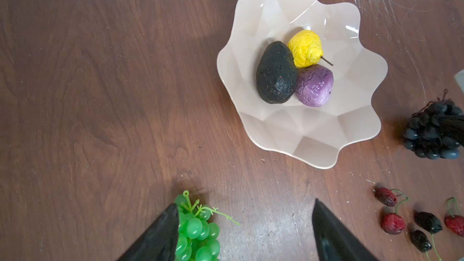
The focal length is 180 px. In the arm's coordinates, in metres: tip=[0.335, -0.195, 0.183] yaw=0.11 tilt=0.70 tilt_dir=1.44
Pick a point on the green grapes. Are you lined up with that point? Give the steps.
Green grapes: pixel (195, 230)
Going straight down, the gripper lands at: (222, 173)
Offset right in the picture ~ -0.030 m
Offset up in the picture ~ -0.047 m
Picture right, in the arm's axes = (cos(yaw), sin(yaw)) = (cos(0.11), sin(0.11)) = (0.994, 0.110)
Picture up, in the arm's axes = (-sin(yaw), cos(yaw)) = (-0.110, 0.994)
Move = offset right * picture right + offset up * picture up = -0.030 * (0.994, 0.110) + (-0.047) * (-0.110, 0.994) = (-0.025, -0.050) m
Target = tip + move = (0.335, -0.195) + (-0.025, -0.050) = (0.310, -0.245) m
Distance to move = sqrt((-0.025)**2 + (-0.050)**2) = 0.056 m
Lined up (within 0.02 m)? 0.056 >= 0.02, so no
